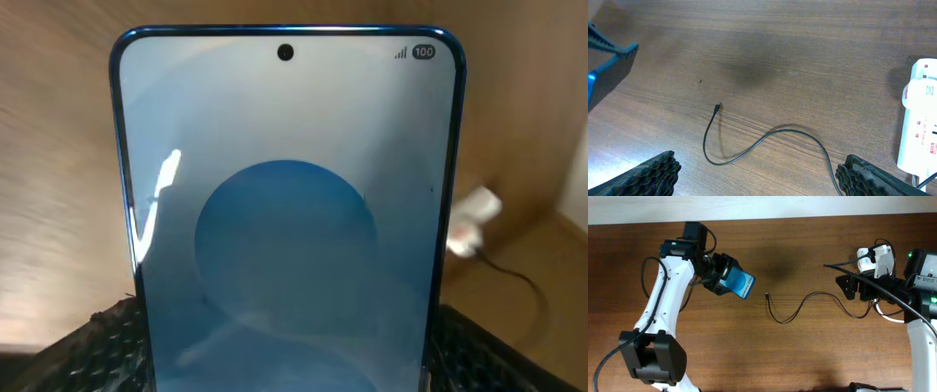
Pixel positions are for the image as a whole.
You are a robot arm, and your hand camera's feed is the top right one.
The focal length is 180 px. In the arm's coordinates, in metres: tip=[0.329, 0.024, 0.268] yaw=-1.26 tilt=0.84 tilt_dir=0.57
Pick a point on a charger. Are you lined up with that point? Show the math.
Charger: pixel (757, 142)
Where the gripper would land if lowered straight down: (799, 167)
Error right in the image ≈ -0.087 m
Error up in the image ≈ 0.049 m
Image right, in the arm's axes = (cos(yaw), sin(yaw)) = (cos(-1.26), sin(-1.26)) = (0.306, -0.952)
Image up, in the arm's axes = (-sin(yaw), cos(yaw)) = (0.952, 0.306)
Move = error right * image right + error up * image up = -0.087 * (0.306, -0.952) + 0.049 * (0.952, 0.306) = (0.020, 0.098) m
Target = tip + move = (0.329, 0.024) + (0.020, 0.098) = (0.349, 0.122) m
Length of the move = sqrt(0.020^2 + 0.098^2) = 0.100 m
Lined up (within 0.02 m)? 0.100 >= 0.02, so no
